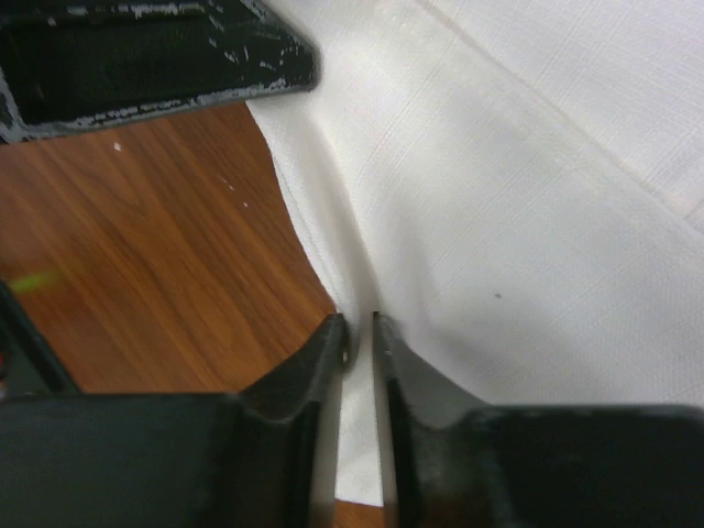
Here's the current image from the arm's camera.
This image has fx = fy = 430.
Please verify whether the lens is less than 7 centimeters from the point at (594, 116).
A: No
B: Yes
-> A
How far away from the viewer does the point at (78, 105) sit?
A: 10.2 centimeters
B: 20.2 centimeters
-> A
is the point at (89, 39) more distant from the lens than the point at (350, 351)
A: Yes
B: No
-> B
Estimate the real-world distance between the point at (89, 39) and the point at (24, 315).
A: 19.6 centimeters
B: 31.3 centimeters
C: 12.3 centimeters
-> B
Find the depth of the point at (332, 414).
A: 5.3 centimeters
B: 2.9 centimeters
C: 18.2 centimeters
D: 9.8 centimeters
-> D
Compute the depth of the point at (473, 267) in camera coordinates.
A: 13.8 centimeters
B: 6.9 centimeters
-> A
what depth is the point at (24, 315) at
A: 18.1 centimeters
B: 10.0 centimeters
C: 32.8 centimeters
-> C
